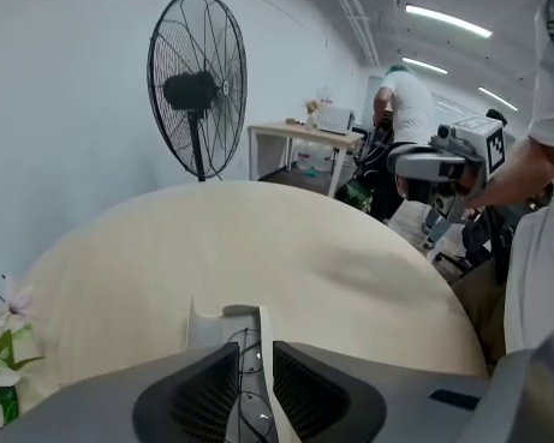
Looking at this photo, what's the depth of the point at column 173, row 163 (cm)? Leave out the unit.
123.9
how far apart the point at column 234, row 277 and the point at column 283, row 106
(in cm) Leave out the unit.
260.3
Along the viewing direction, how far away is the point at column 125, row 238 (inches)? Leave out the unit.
12.8
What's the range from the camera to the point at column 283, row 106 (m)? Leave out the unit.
2.288
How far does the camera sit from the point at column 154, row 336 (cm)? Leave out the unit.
16.6
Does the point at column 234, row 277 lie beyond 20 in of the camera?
no
